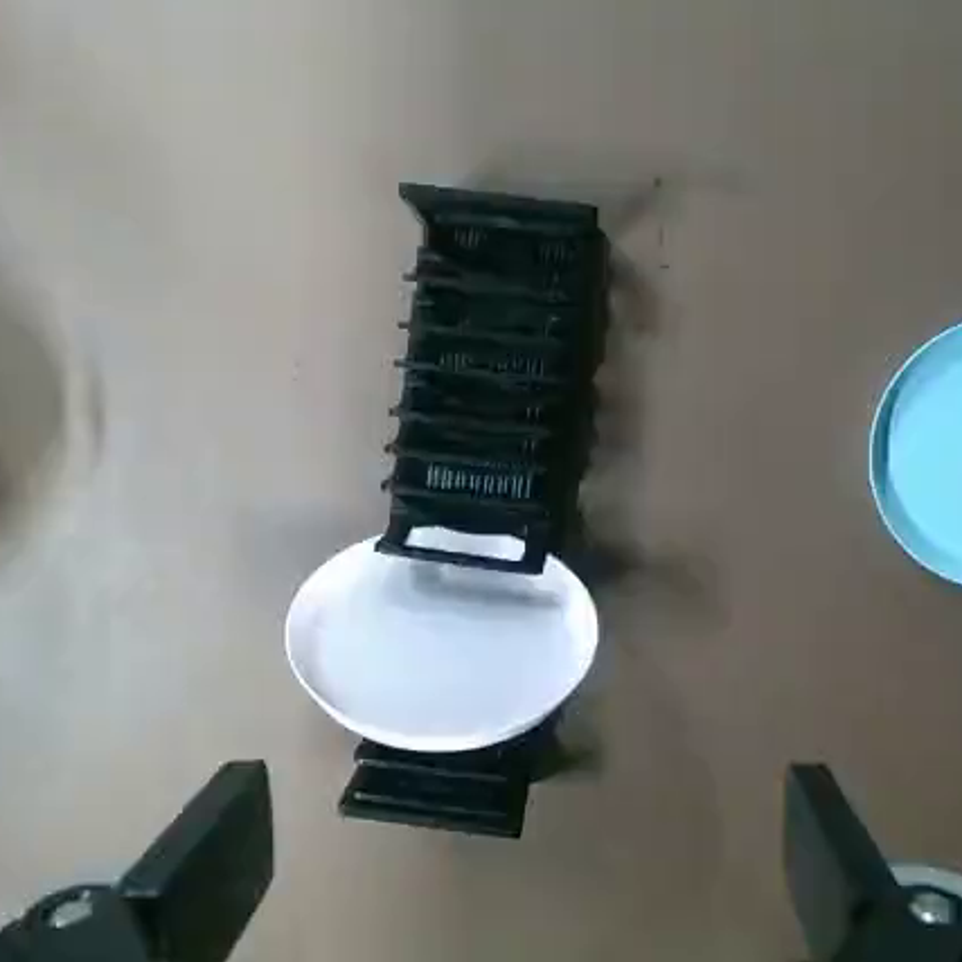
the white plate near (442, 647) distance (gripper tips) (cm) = 39.3
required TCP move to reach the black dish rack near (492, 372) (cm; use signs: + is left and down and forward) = (5.1, -6.7, 41.8)
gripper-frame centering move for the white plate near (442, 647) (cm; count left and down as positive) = (7.9, 10.1)
